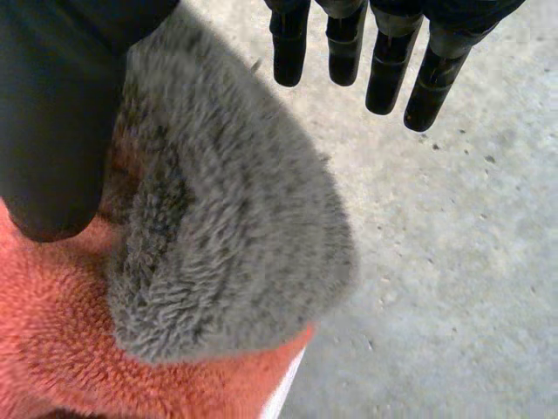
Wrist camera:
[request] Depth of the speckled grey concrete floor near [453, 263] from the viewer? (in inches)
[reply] ~19.9 inches
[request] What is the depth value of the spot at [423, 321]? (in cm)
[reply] ~53.1 centimeters
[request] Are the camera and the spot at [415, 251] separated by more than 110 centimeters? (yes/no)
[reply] no
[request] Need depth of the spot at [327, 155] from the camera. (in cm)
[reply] ~53.7 centimeters
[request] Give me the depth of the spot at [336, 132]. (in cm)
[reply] ~53.1 centimeters
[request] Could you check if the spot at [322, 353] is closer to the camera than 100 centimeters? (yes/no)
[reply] yes
